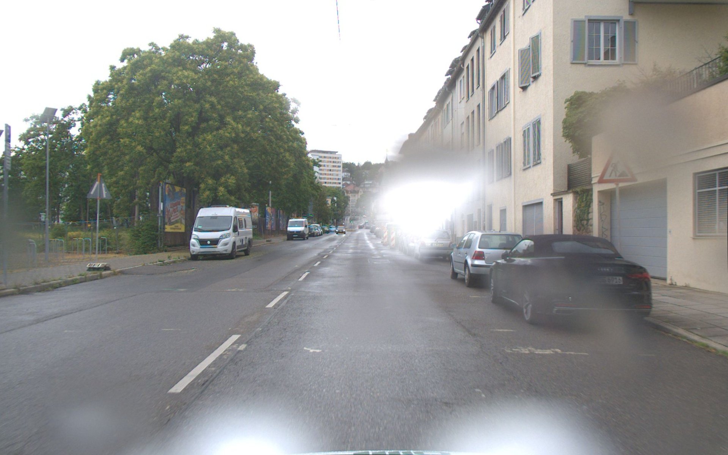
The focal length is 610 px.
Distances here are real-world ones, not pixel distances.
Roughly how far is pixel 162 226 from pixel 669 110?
26.5m

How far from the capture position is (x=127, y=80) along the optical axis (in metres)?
33.5

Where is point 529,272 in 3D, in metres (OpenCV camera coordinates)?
(2.42, 0.70, 9.31)

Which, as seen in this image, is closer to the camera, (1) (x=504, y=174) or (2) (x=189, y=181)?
(1) (x=504, y=174)

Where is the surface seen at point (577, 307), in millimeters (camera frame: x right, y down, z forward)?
(3047, 1175, 8981)

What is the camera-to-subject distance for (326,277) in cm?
1766

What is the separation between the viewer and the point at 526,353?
7.43 meters

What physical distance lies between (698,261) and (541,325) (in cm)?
628

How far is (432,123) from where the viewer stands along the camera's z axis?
2591 inches

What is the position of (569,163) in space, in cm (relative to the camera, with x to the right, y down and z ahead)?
(777, -224, 2380)

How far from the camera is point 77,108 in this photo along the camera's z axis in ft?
237

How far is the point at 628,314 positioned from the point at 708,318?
6.96 feet

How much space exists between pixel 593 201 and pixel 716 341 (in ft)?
40.9

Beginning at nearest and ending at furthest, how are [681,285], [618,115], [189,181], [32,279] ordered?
1. [681,285]
2. [32,279]
3. [618,115]
4. [189,181]

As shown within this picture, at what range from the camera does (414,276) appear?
59.1 feet

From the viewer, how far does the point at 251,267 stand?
73.4ft

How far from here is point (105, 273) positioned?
19317 mm

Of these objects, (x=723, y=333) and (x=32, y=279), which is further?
(x=32, y=279)

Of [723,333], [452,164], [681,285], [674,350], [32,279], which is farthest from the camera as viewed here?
[452,164]

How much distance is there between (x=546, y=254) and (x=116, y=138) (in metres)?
34.8

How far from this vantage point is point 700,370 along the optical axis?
679 centimetres

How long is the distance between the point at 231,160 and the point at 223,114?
10.6 ft

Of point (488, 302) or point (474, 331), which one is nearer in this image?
point (474, 331)
